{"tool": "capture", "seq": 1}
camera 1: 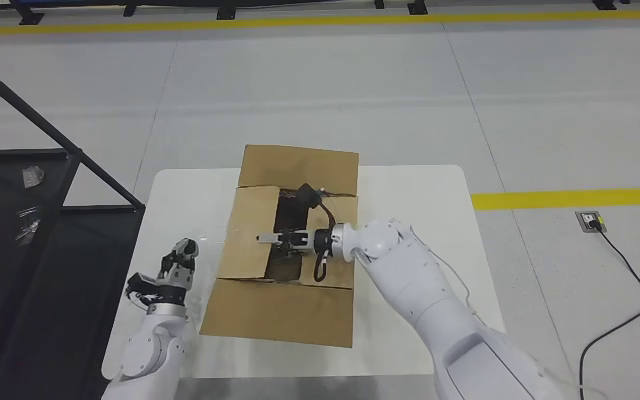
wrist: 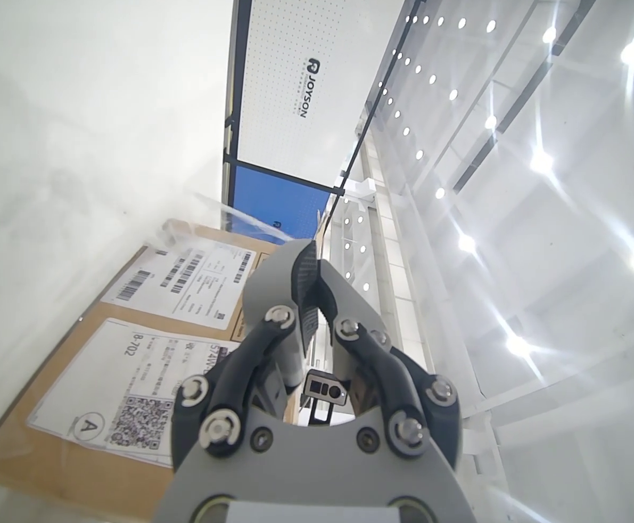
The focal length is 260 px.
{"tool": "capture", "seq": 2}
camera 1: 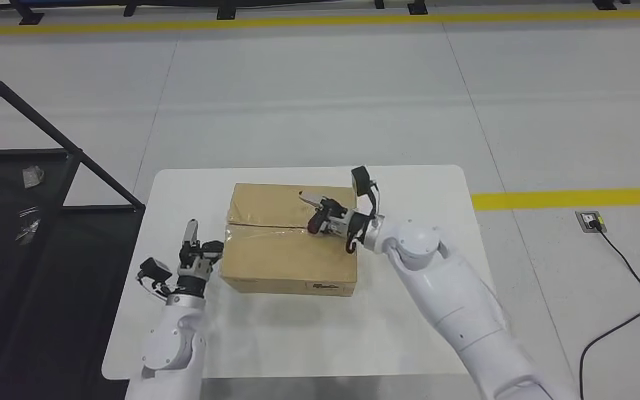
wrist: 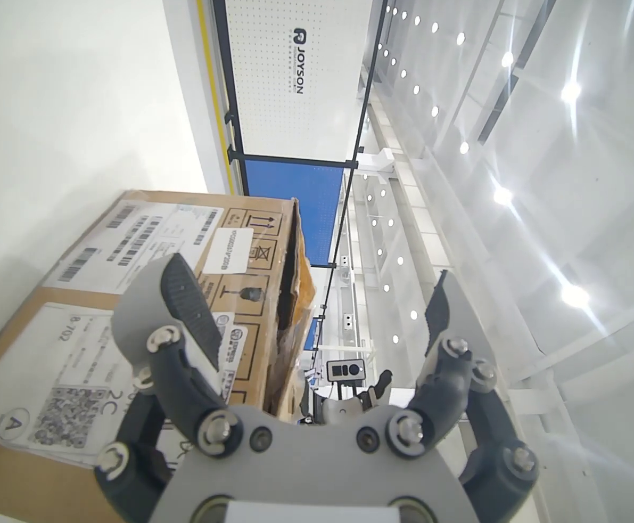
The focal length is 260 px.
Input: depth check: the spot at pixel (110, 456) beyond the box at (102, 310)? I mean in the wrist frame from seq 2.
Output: no
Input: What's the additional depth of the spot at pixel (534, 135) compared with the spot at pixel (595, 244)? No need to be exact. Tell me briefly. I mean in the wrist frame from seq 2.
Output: Estimated 0.70 m.
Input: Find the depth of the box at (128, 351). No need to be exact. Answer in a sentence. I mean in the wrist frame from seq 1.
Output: The depth is 0.16 m.
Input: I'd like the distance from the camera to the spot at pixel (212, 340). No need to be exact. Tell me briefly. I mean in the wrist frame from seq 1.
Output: Around 0.19 m.
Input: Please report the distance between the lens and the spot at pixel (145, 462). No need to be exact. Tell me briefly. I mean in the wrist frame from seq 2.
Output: Looks like 0.06 m.
